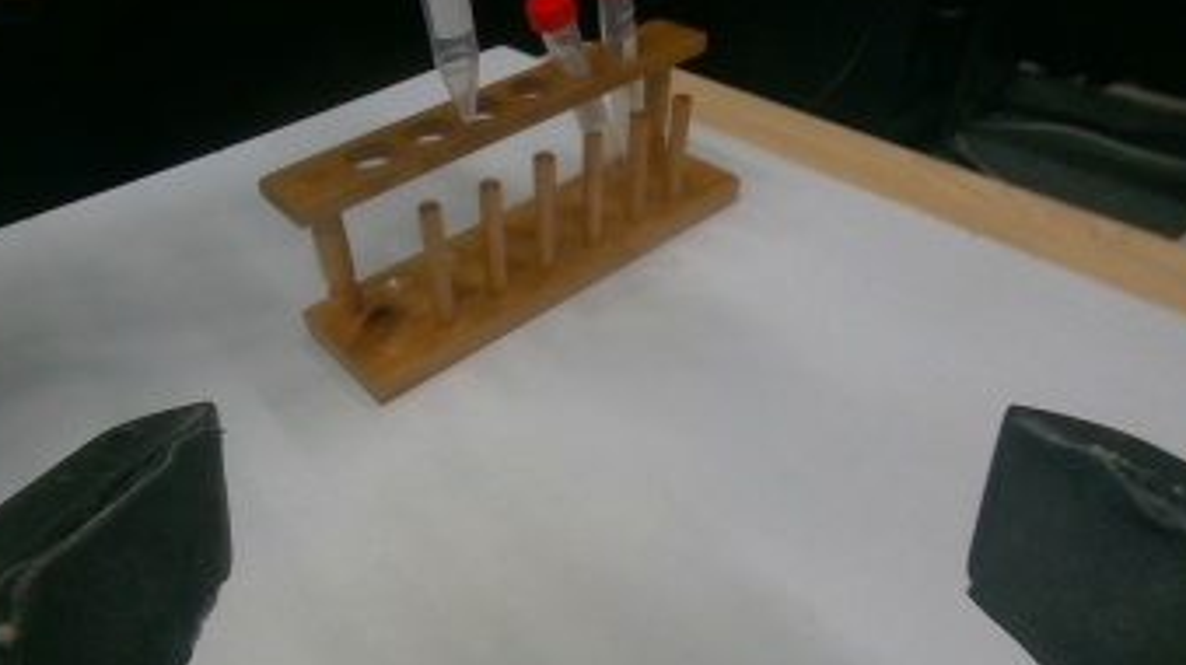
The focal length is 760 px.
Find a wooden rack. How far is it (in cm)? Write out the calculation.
Pixel: (400, 323)
Edge pixels: (480, 115), (555, 303)
Size in pixels = √((555 − 480)² + (303 − 115)²) = 202 px
Real size ≈ 9.2 cm
Depth = focal length × real size / size in pixels = 760 × 9.2 / 202 = 34.6 cm
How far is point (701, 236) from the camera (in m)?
0.408
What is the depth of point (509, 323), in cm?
35.6
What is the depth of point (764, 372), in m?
0.331
